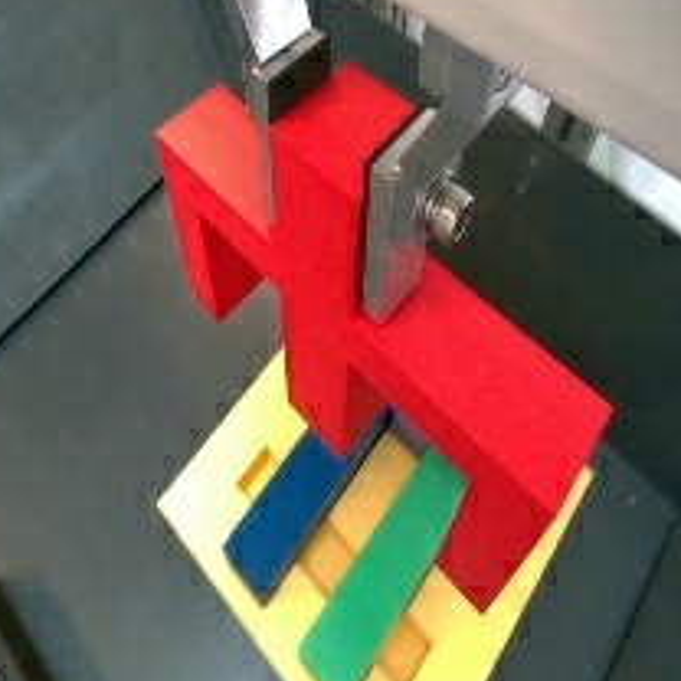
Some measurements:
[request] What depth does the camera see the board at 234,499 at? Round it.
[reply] Close to 15 in.
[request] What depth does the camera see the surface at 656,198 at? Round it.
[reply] Close to 15 in.
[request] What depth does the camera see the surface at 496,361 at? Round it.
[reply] Close to 6 in.
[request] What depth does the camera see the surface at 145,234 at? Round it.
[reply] Close to 21 in.
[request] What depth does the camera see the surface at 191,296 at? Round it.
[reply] Close to 20 in.
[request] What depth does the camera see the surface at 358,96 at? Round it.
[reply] Close to 5 in.
